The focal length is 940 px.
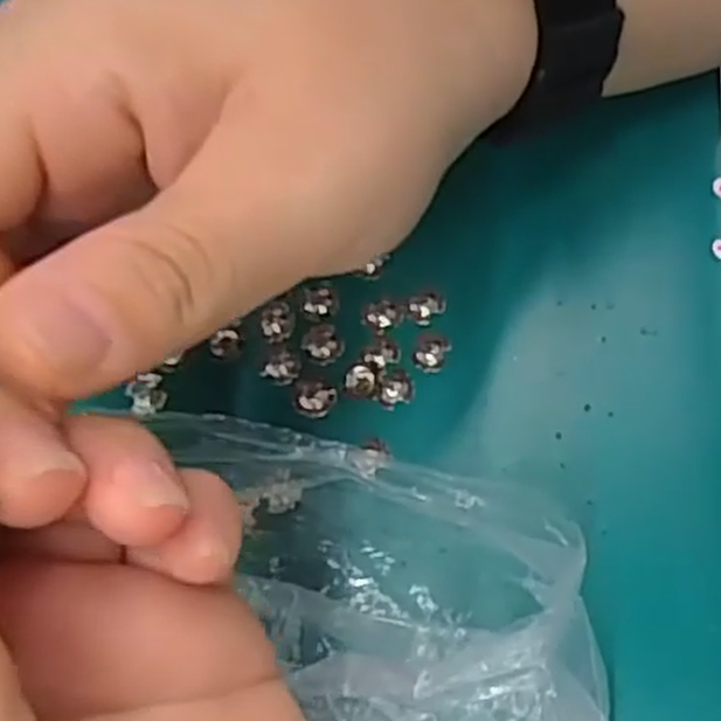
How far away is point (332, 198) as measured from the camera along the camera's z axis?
0.538 feet

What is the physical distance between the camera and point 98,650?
0.499ft

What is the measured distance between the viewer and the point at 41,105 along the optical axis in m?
0.158

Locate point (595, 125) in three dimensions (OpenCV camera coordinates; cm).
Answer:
(6.2, -6.0, 24.3)

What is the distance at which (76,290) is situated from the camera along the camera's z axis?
147mm

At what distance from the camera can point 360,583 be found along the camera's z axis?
0.732 feet

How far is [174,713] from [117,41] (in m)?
0.105

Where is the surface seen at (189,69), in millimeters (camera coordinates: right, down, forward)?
(-25, -45, 161)

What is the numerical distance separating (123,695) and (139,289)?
0.207 ft

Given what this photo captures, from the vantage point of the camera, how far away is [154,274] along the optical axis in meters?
0.151

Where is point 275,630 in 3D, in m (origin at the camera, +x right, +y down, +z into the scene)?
(-0.018, 0.059, 0.206)

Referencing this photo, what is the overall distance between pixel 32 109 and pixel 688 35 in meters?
0.154

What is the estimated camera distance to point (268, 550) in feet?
0.753

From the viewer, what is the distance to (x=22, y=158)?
6.32 inches

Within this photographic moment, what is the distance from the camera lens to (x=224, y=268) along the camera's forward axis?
156mm
